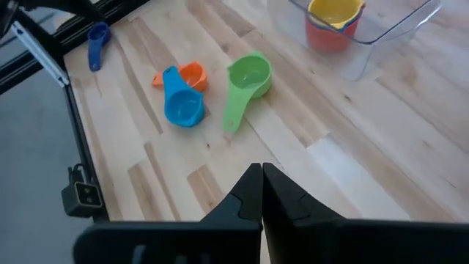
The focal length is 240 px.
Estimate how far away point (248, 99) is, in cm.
36.9
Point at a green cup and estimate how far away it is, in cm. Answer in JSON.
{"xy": [250, 70], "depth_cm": 42.0}
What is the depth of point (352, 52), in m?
0.34
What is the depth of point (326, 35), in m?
0.36
